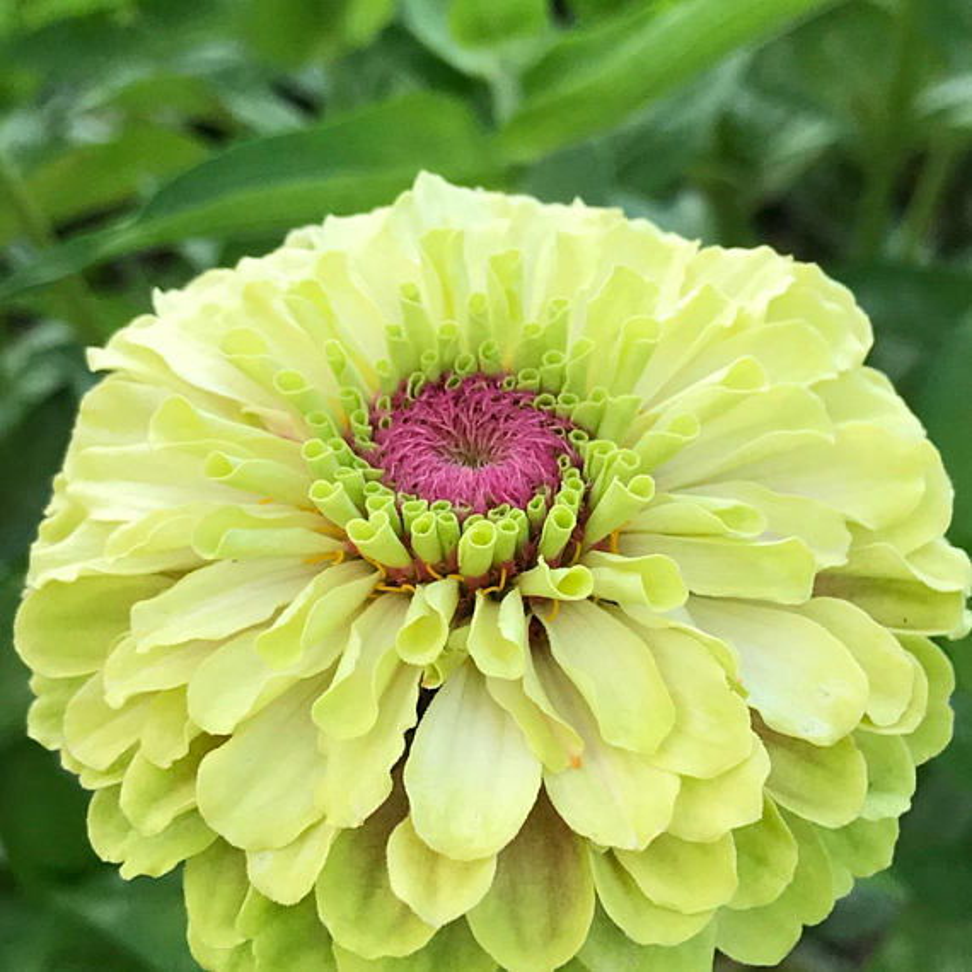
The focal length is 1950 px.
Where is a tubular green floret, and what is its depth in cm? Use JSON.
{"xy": [618, 507], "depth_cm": 17.5}
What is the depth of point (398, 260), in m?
0.199
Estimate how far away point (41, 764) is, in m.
0.233
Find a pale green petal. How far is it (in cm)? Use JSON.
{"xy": [469, 771], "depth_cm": 16.6}
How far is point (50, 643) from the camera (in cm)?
18.2
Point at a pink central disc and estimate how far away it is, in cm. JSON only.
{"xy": [469, 445], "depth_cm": 19.0}
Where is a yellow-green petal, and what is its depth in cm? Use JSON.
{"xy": [435, 877], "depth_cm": 16.5}
